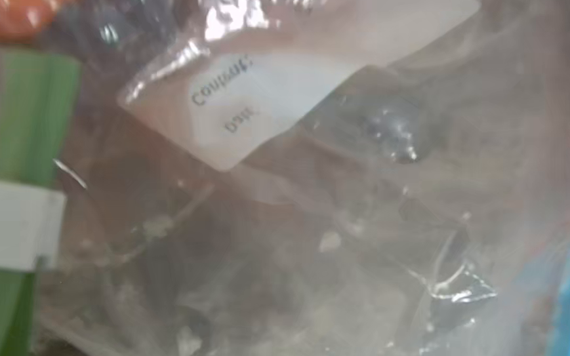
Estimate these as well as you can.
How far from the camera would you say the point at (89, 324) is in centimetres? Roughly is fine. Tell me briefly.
About 15 centimeters from the camera.

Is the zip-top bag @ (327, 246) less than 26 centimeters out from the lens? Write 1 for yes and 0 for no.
1

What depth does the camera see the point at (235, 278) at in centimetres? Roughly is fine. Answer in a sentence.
It's about 16 centimeters away.

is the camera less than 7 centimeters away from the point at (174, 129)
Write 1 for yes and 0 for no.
0

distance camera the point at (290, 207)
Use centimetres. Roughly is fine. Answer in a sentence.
It's roughly 16 centimeters from the lens.

